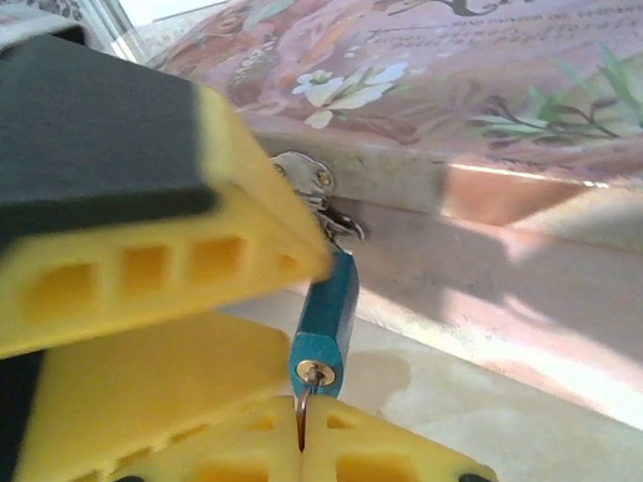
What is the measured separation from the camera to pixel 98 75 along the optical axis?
77mm

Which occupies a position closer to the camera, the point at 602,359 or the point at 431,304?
the point at 602,359

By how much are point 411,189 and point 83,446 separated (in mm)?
83

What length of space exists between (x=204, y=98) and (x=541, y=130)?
6.0cm

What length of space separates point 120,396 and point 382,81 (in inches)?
3.79

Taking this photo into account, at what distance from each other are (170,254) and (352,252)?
0.267ft

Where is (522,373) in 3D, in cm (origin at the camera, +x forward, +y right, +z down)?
(14.2, 5.7, 3.8)

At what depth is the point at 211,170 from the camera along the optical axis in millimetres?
65

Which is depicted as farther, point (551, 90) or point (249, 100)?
point (249, 100)

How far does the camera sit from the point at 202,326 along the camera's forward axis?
121mm

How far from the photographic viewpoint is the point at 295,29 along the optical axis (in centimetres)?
17.3

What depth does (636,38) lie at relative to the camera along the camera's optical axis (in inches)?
3.96

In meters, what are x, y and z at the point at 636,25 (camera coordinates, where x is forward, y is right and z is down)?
(0.104, 0.065, -0.044)

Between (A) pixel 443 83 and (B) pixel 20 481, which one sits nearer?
(B) pixel 20 481

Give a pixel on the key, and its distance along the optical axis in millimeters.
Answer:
(301, 416), 82 millimeters

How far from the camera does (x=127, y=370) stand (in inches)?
4.17

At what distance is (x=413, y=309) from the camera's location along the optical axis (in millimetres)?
150

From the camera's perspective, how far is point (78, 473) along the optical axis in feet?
0.29
